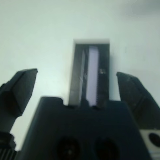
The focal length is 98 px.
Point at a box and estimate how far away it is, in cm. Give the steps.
Pixel: (90, 70)
Edge pixels: (72, 74), (108, 75)
Size in pixels = √((108 - 72)² + (75 - 74)²) = 36 px
Physical size ≈ 5.4 cm
Depth = focal length · physical size / size in pixels = 98 · 5.4 / 36 = 14.7 cm
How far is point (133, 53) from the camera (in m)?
0.17
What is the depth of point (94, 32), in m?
0.19
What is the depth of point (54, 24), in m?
0.21
